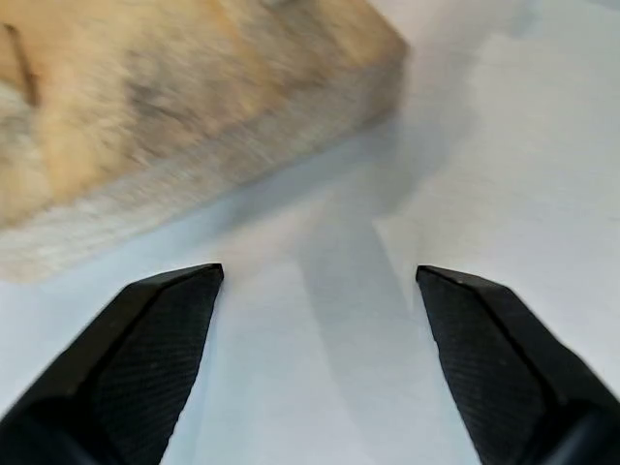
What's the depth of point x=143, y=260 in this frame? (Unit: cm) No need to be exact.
About 10 centimetres
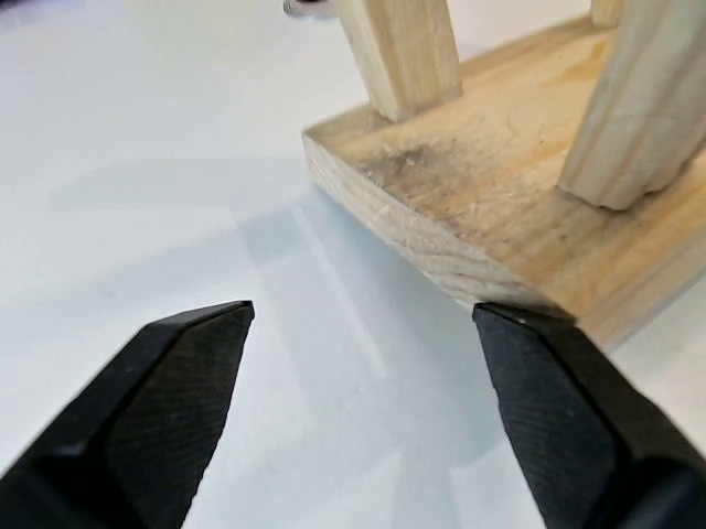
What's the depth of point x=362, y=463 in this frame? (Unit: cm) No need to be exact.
About 11 centimetres
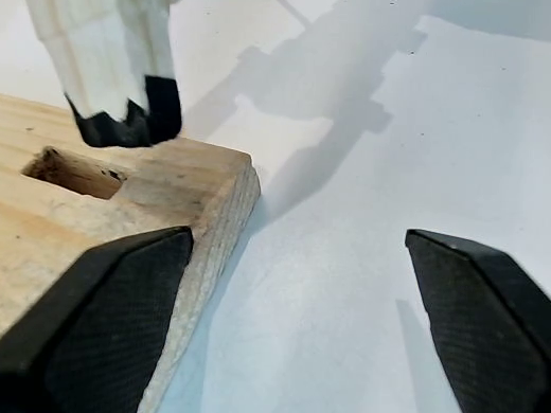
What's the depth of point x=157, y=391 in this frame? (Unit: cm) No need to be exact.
About 11 centimetres
